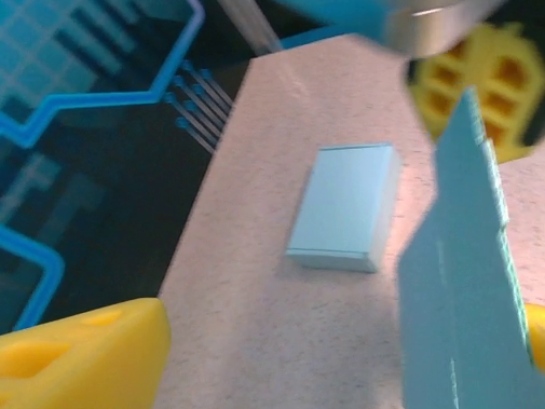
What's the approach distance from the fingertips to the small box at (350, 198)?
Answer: About 35.5 centimeters, forward only.
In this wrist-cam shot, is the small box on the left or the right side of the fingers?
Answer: Going by the photo, right.
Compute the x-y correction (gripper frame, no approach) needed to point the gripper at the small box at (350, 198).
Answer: The gripper should go 1.9 centimeters right and 17.9 centimeters down.
